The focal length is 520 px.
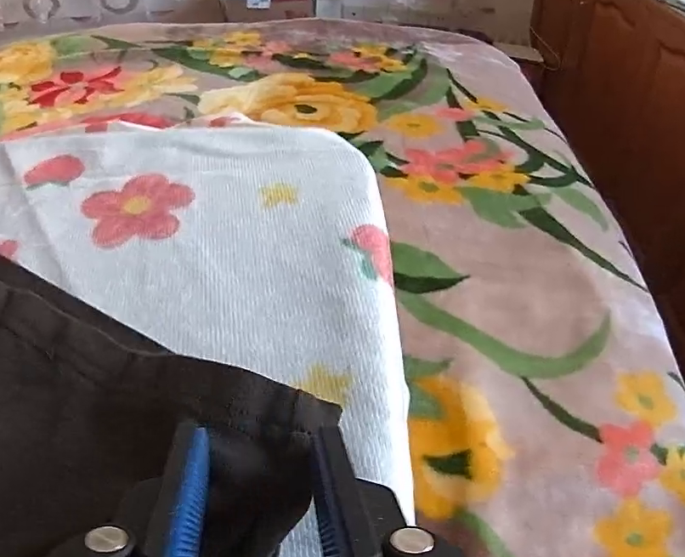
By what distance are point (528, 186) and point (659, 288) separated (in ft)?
2.416

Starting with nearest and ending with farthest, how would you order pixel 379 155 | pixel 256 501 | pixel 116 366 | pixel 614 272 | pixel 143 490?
pixel 143 490 < pixel 256 501 < pixel 116 366 < pixel 614 272 < pixel 379 155

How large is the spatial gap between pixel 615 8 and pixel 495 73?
0.617 m

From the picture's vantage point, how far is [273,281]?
0.631 feet

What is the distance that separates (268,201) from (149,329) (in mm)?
82

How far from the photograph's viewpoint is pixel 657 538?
15.59 inches

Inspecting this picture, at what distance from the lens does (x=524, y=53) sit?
1.782 m

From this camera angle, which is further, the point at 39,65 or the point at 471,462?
the point at 39,65

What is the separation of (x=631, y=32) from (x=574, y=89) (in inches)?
14.10

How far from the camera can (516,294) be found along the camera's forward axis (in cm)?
60.0

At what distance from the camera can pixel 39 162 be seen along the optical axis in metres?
0.245

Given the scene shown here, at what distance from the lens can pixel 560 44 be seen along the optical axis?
1662 millimetres

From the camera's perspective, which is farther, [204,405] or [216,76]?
[216,76]

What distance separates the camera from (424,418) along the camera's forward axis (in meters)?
0.453

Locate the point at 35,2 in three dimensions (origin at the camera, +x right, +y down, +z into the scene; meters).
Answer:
(-1.124, -1.103, 1.631)

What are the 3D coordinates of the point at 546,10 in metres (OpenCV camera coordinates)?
(0.785, -0.981, 1.709)

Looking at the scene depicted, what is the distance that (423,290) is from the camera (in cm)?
58.4

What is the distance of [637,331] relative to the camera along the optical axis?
588mm

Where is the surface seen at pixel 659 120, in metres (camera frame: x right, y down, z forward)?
(0.856, -0.425, 1.209)

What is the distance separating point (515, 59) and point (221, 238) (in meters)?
1.842

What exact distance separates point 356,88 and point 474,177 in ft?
1.110

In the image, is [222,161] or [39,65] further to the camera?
[39,65]

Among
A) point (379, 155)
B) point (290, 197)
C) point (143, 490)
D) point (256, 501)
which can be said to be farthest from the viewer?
point (379, 155)
